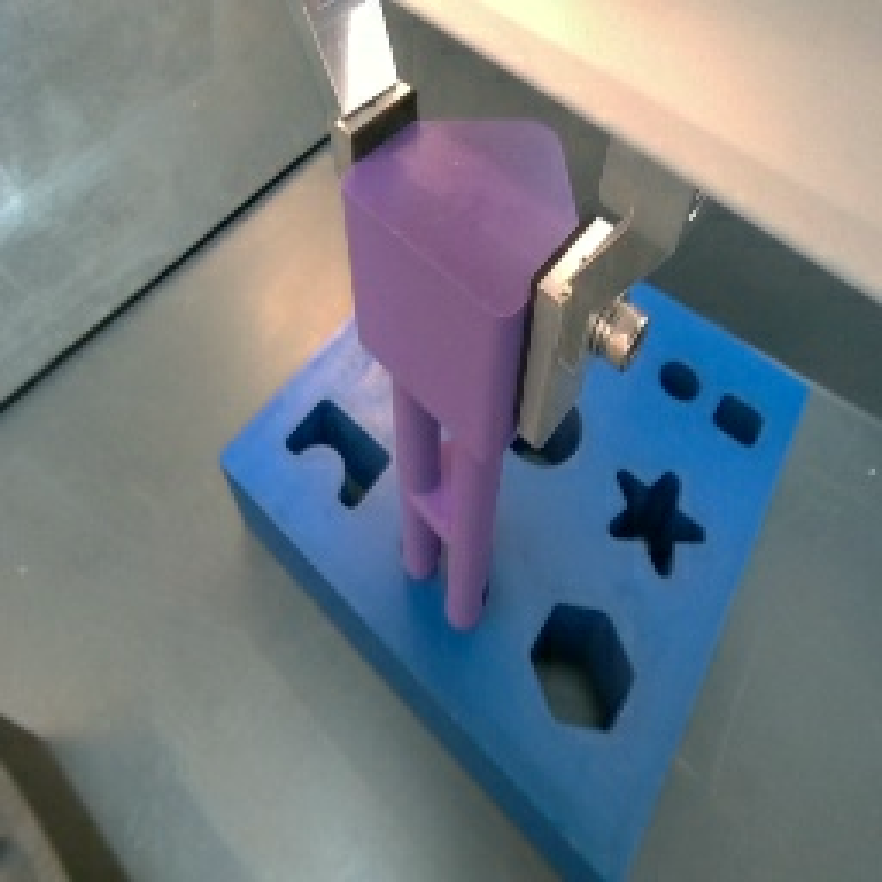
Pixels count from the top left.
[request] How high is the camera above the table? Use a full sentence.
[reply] The lens's height over the table is 10.8 in.
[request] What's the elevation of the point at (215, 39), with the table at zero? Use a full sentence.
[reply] Relative to the table, the height of the point at (215, 39) is 2.7 in.
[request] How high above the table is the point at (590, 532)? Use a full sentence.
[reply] Relative to the table, the height of the point at (590, 532) is 1.9 in.
